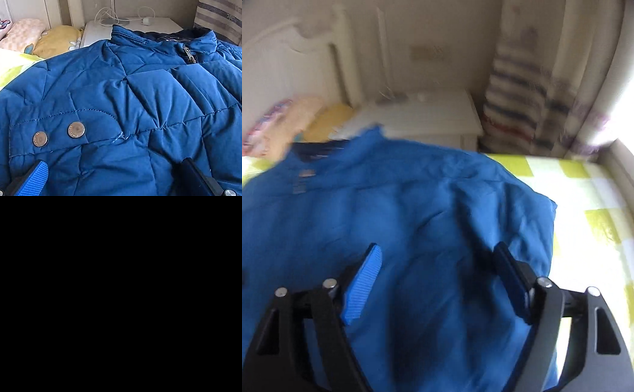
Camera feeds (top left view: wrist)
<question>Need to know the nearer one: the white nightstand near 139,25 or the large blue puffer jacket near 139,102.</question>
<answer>the large blue puffer jacket</answer>
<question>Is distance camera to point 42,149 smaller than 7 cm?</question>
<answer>no</answer>
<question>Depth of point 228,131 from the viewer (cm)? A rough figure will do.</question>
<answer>11 cm</answer>
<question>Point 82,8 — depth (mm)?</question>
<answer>781 mm</answer>
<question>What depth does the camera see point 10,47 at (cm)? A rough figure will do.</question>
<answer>52 cm</answer>
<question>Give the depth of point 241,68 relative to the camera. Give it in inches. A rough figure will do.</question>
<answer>7 in</answer>
